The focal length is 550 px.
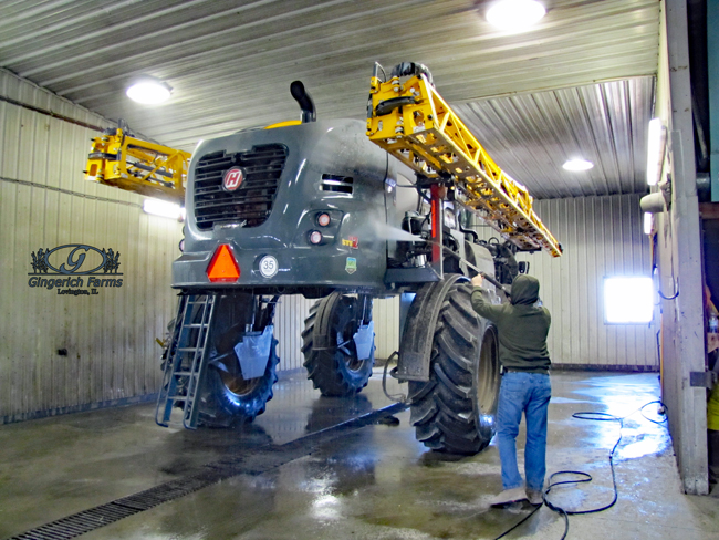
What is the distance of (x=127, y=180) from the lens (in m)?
7.30

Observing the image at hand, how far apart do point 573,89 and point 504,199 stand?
2.39 m

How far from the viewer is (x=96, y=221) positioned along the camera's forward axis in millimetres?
8492

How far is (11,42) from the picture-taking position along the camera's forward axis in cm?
674

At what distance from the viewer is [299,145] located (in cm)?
520

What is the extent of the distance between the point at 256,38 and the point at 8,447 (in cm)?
535

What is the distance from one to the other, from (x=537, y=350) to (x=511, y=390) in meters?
0.36

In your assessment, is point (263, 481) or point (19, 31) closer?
point (263, 481)

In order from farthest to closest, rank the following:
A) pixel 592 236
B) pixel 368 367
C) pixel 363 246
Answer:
pixel 592 236, pixel 368 367, pixel 363 246

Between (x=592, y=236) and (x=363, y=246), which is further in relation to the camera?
(x=592, y=236)

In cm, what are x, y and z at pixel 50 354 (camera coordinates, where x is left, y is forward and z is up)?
(428, 767, -117)

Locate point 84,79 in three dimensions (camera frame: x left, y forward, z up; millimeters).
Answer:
(3797, 7664, 2636)

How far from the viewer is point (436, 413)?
5191 mm

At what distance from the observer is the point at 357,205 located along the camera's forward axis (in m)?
5.36

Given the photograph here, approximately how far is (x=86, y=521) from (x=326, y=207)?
3105 millimetres

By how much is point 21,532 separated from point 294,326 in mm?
9330

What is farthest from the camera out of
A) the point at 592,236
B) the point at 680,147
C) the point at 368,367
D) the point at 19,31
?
the point at 592,236

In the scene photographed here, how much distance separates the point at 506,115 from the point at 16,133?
713cm

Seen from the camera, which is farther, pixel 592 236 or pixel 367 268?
pixel 592 236

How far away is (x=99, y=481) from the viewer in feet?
15.7

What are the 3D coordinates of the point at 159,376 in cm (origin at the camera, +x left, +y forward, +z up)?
(339, 942, -181)

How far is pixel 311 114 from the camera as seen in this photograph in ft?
19.0

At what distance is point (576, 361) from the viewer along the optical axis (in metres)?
13.6
